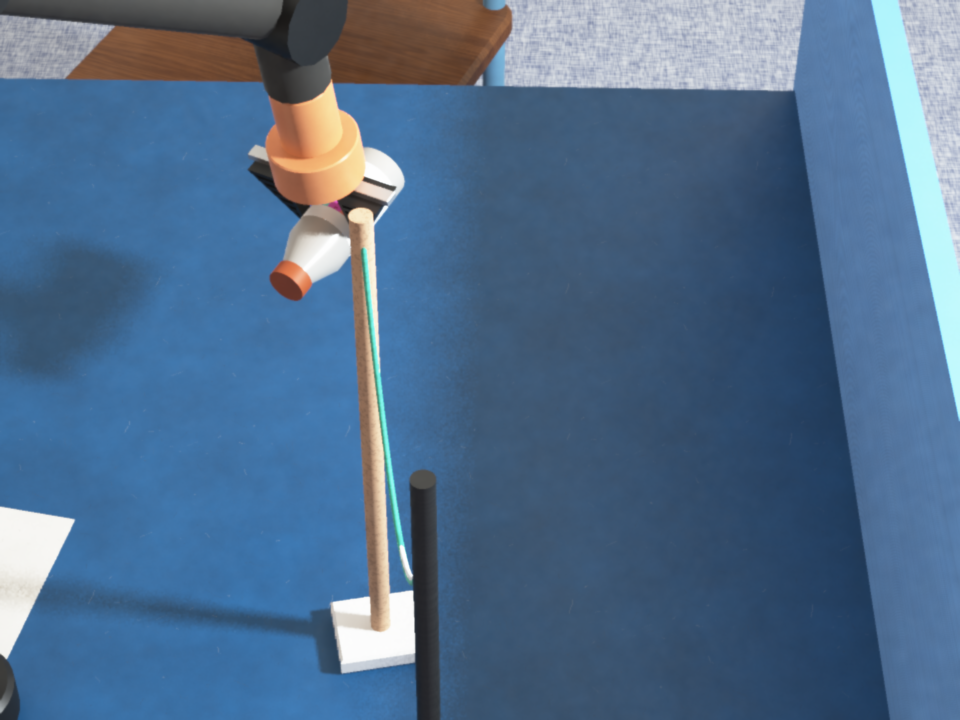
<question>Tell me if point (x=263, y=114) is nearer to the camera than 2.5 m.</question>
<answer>yes</answer>
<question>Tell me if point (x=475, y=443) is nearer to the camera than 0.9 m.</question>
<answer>no</answer>
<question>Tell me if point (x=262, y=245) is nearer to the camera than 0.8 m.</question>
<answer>no</answer>
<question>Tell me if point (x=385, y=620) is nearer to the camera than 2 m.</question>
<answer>yes</answer>
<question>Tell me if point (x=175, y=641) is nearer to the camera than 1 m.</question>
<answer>no</answer>
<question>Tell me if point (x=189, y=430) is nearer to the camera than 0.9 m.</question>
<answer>no</answer>
